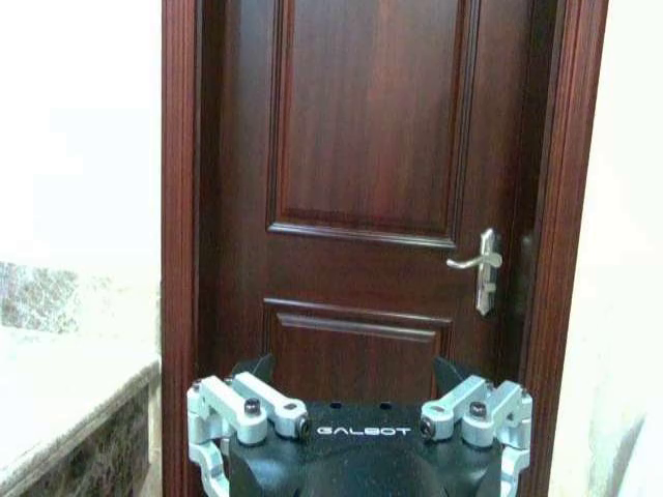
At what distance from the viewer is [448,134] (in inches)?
28.05

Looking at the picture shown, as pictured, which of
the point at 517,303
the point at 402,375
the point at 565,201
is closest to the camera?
the point at 565,201

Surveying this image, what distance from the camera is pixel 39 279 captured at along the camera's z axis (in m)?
0.686

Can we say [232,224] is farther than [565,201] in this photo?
Yes

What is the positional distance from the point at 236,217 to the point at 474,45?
574 millimetres

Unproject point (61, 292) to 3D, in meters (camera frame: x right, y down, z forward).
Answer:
(-0.549, 0.061, 0.684)

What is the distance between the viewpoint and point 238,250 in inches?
29.71

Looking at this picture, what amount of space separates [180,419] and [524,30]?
90.6cm

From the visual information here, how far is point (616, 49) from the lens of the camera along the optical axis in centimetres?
59.2

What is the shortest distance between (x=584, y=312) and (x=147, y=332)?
0.844 metres

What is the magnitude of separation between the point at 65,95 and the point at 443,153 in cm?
76.8

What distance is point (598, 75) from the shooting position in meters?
0.580

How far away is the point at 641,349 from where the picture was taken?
62.0 centimetres

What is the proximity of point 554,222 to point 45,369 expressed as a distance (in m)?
0.915

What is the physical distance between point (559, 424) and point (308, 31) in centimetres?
77.7

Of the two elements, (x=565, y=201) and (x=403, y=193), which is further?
(x=403, y=193)

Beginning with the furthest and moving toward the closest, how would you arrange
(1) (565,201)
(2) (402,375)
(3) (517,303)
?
(2) (402,375)
(3) (517,303)
(1) (565,201)

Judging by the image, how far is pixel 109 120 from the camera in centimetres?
67.0

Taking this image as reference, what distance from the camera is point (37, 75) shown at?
2.195ft

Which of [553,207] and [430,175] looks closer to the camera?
[553,207]

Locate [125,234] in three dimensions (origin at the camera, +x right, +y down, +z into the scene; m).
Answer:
(-0.417, -0.027, 0.681)

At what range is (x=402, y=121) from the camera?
71.8 centimetres

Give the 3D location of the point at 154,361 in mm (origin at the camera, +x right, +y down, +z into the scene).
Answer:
(-350, 160, 662)
